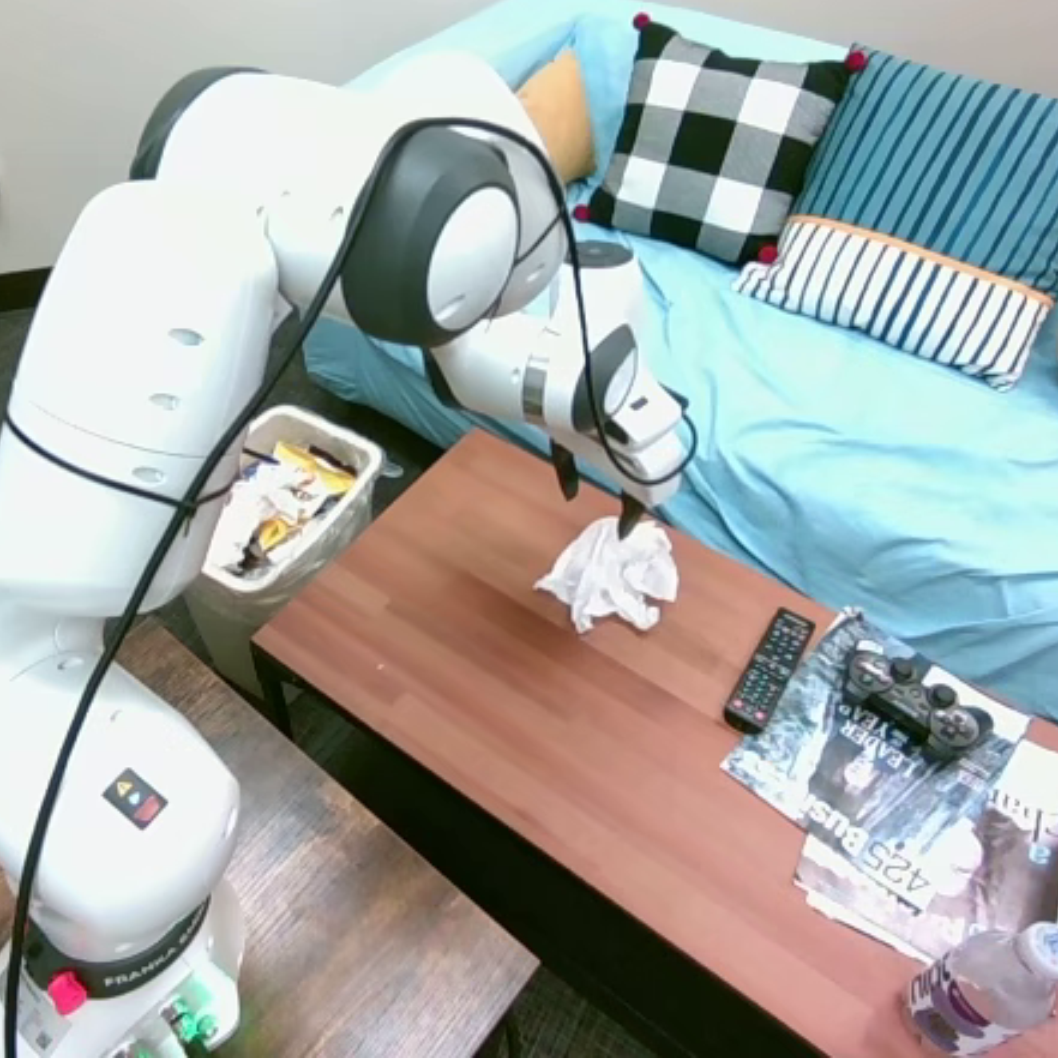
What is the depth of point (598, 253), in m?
0.836
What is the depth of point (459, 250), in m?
0.433
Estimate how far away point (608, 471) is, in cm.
97.8
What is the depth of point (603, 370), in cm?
79.3
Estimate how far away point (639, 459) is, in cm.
90.5
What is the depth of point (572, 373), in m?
0.791
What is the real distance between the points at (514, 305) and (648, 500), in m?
0.373
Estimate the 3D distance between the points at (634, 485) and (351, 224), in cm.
59.5
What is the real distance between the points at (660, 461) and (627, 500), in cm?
9.0
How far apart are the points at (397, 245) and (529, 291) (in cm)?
22.1
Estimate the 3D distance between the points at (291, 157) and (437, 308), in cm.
10.1
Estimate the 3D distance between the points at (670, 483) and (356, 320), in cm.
55.6
